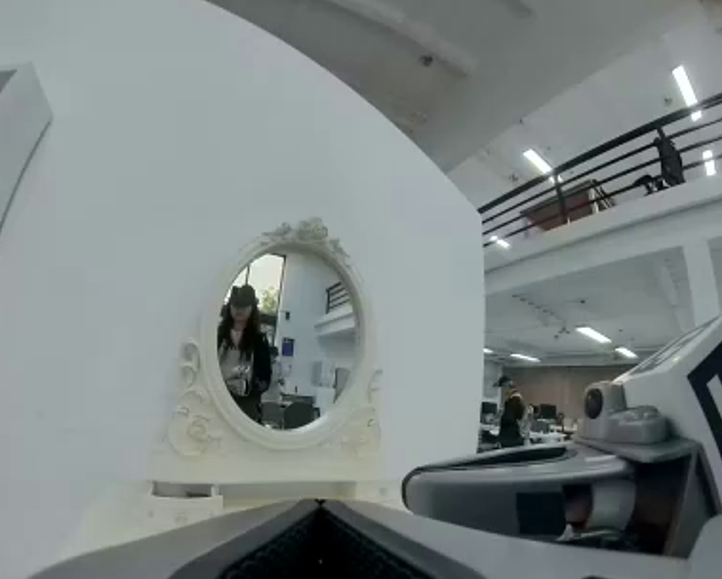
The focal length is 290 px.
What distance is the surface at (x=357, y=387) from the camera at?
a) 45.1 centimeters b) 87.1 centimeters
b) 87.1 centimeters

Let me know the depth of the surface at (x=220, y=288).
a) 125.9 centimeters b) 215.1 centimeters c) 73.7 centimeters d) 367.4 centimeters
c) 73.7 centimeters

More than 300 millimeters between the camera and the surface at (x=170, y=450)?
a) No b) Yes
b) Yes

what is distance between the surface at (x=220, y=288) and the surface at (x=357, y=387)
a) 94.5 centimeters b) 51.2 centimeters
b) 51.2 centimeters

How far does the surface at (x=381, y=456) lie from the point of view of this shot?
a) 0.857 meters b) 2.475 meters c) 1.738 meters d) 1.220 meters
a) 0.857 meters

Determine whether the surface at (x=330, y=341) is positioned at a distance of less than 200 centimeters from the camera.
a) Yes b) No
a) Yes

